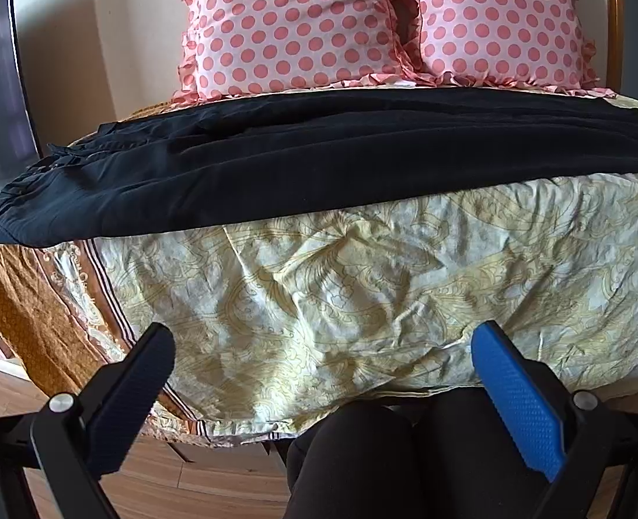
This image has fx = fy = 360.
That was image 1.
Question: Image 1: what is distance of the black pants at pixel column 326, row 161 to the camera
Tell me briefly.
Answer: Estimated at 24.9cm.

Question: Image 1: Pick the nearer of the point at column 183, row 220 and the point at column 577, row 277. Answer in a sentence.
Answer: It looks like the point at column 183, row 220 is nearer.

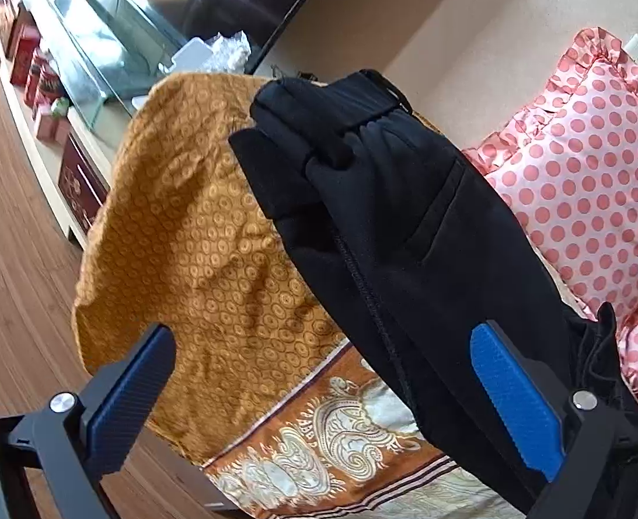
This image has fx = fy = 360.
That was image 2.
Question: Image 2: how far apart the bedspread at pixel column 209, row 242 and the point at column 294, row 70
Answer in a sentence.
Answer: The distance is about 73.9cm.

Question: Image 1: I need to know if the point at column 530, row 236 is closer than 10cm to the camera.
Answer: no

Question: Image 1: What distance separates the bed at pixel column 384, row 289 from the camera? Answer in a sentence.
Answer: I'd say 28.5cm.

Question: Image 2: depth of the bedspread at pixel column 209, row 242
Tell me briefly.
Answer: Somewhere near 22.5cm.

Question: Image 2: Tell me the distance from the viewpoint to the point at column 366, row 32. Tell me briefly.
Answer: Roughly 69.7cm from the viewpoint.

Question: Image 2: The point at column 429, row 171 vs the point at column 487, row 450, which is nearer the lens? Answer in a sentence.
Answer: The point at column 487, row 450 is closer.

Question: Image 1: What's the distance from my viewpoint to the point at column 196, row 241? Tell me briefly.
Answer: Somewhere near 27.5cm.

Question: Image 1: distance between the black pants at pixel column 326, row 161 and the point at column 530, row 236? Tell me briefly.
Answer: Around 17.5cm.

